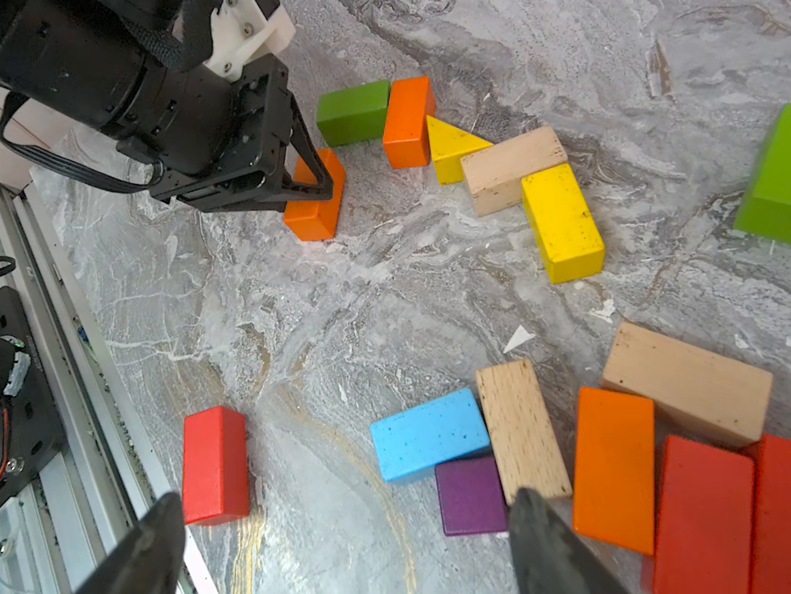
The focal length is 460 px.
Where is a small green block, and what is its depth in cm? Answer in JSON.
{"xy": [783, 213], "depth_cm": 22.8}
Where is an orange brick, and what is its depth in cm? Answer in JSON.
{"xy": [410, 104], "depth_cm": 34.2}
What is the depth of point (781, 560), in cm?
17.1
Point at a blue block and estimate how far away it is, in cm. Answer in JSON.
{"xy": [438, 431], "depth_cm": 23.4}
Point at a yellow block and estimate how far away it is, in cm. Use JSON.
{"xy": [569, 241], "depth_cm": 25.4}
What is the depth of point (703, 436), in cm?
21.0
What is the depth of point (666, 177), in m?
0.280
